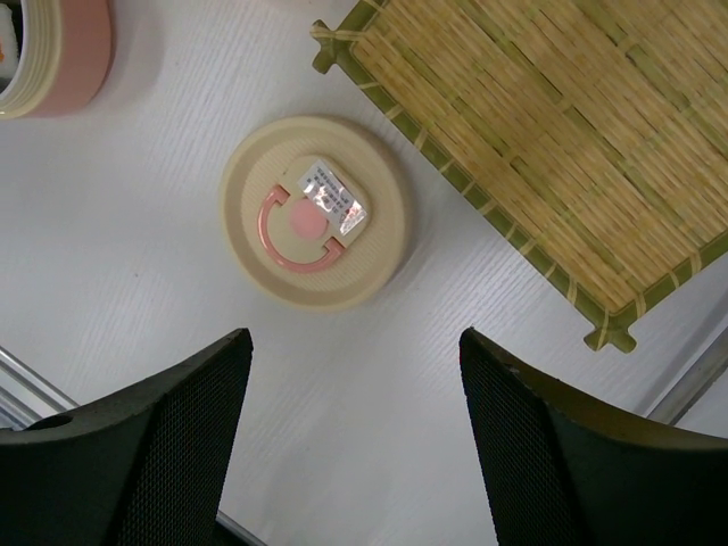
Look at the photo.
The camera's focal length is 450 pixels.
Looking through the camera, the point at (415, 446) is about 308 mm away.
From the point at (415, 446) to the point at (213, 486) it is 219 mm.
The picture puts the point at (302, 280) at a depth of 275 mm.
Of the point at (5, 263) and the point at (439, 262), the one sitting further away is the point at (5, 263).
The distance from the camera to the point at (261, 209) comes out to 263 mm.
